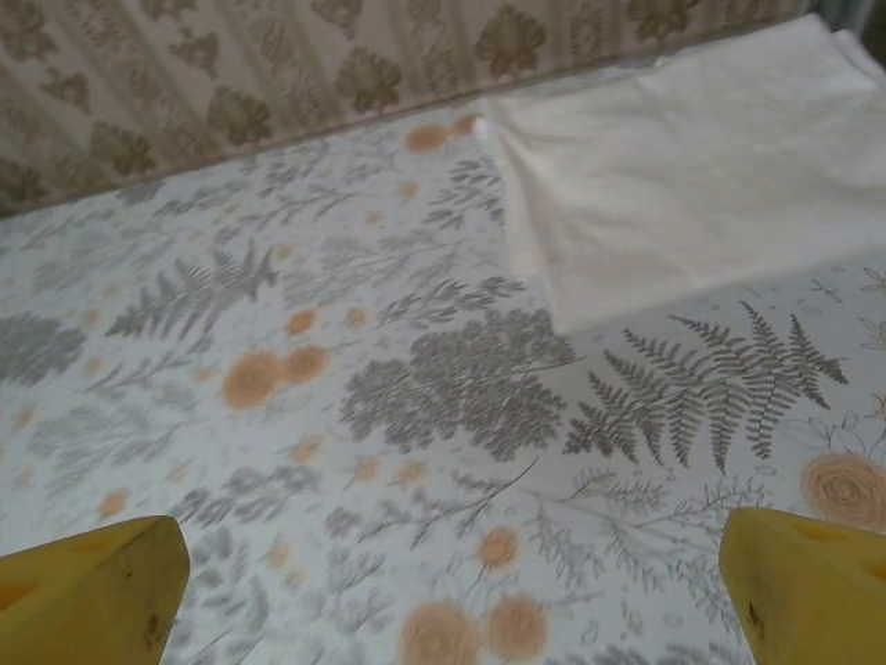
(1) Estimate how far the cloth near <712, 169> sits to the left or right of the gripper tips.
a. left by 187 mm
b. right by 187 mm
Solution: b. right by 187 mm
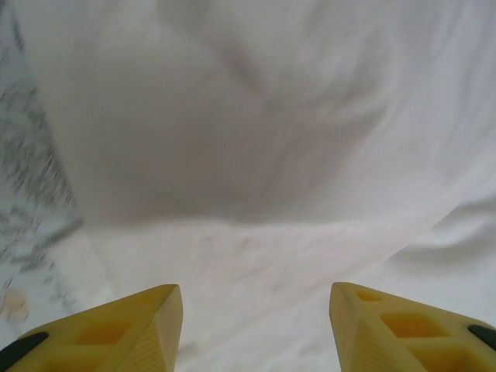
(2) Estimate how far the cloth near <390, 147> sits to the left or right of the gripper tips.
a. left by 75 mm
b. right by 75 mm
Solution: b. right by 75 mm
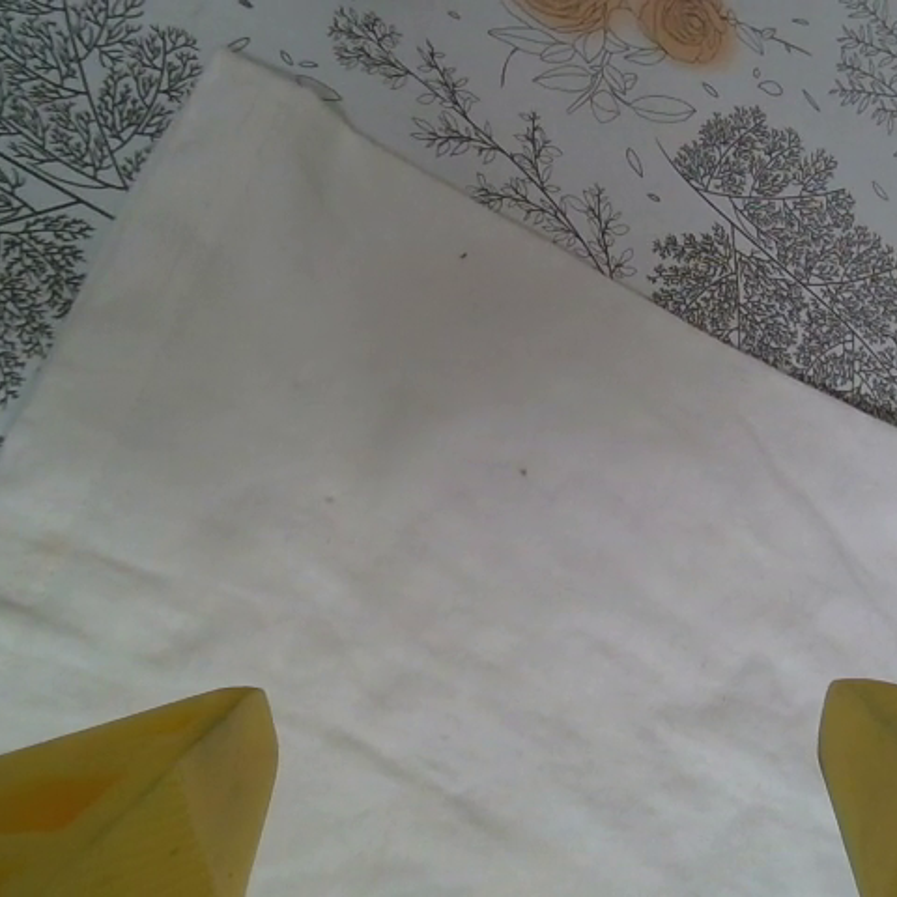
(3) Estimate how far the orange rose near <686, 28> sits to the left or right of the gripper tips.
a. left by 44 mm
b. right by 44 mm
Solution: b. right by 44 mm
